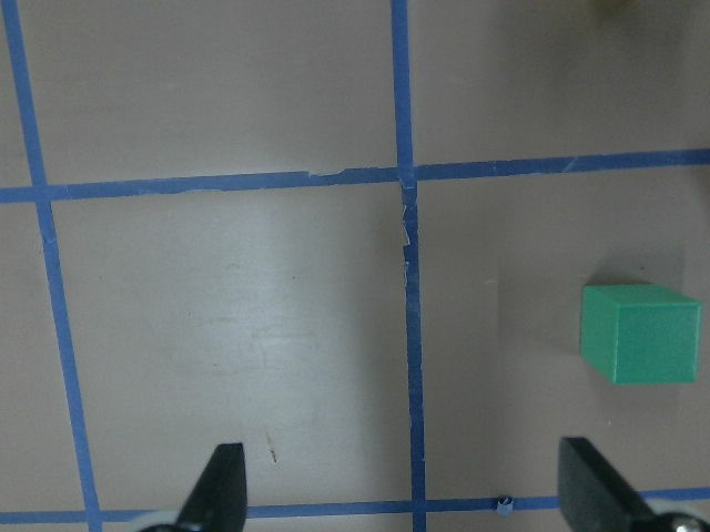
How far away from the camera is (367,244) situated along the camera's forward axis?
33.9 centimetres

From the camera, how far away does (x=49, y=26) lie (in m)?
0.316

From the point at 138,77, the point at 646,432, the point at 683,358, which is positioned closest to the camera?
the point at 683,358

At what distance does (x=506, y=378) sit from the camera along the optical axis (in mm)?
355

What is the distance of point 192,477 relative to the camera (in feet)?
1.229

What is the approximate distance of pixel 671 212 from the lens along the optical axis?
1.086 ft

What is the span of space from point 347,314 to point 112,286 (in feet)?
0.525

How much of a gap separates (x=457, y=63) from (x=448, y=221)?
0.097 metres

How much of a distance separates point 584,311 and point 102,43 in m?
0.352

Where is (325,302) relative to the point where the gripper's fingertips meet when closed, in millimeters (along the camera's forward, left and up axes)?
(187, 34, 34)

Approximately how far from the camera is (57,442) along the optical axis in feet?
1.218

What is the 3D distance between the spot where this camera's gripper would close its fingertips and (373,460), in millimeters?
224

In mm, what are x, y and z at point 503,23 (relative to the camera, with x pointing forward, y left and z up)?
(311, -88, 148)

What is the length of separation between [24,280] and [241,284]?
14.8cm

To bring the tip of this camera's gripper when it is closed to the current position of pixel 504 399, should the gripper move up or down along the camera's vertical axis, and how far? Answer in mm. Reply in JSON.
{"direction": "down", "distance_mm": 34}

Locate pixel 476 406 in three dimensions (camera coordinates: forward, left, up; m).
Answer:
(0.360, -0.083, -0.097)

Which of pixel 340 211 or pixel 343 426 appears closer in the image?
pixel 340 211

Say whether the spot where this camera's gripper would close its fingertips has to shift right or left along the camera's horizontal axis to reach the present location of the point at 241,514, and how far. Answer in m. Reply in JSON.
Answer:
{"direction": "left", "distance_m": 0.044}

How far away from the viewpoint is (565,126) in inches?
12.69

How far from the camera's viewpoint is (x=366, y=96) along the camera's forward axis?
32.1 cm

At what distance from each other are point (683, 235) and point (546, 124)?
11.7cm

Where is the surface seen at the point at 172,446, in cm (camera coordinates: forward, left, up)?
(37.0, 13.3, -12.8)

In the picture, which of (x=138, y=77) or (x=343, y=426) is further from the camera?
(x=343, y=426)

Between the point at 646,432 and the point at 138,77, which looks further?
the point at 646,432

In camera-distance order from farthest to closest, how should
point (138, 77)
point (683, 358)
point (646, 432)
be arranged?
1. point (646, 432)
2. point (138, 77)
3. point (683, 358)

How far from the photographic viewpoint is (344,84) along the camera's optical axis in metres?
0.320

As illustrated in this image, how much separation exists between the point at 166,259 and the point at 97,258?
0.155ft
